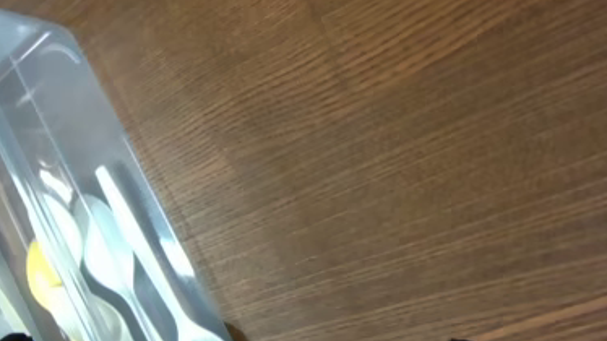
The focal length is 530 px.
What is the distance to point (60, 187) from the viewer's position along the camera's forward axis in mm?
312

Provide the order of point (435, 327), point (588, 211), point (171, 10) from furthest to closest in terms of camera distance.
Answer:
point (171, 10)
point (435, 327)
point (588, 211)

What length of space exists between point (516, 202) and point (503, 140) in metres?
0.03

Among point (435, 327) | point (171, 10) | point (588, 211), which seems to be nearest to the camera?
point (588, 211)

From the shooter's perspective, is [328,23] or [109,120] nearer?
[328,23]

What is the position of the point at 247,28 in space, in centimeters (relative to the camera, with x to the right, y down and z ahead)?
(-2.9, -7.3, 26.9)

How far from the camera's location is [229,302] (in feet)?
0.94

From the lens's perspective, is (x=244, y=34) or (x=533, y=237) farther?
(x=244, y=34)

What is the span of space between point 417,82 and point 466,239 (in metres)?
0.07

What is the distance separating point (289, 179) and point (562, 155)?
0.12 metres

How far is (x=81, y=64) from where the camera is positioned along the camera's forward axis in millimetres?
301

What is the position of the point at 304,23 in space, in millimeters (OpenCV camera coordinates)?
(0, -72, 260)

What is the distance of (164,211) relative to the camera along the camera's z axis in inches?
11.57

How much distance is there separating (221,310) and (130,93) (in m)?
0.13

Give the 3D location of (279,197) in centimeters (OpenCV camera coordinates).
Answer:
(-1.3, 1.4, 27.3)

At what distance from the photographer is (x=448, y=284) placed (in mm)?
251

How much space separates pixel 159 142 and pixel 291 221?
8.8 centimetres

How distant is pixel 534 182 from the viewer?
237mm

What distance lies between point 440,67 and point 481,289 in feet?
0.33

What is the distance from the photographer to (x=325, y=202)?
265 mm

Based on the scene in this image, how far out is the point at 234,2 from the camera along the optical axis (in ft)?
0.89

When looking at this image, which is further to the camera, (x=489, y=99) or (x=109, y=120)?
(x=109, y=120)

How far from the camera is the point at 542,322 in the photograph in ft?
0.79
